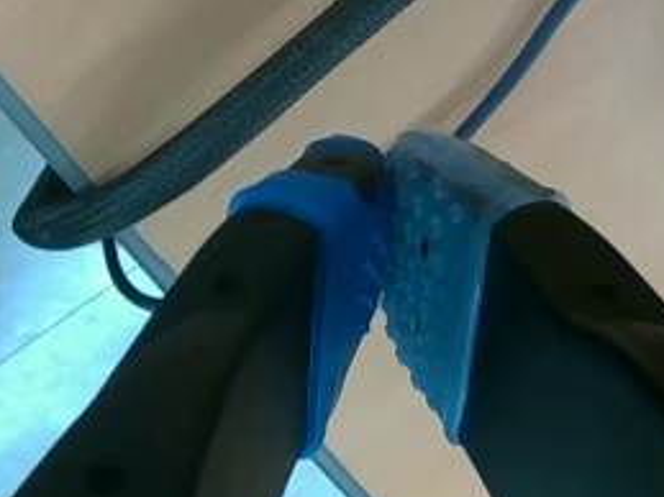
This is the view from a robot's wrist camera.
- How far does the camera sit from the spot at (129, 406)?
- 3.0 in, roughly.
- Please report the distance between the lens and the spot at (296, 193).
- Roughly 4.3 in.
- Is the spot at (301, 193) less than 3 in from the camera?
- no
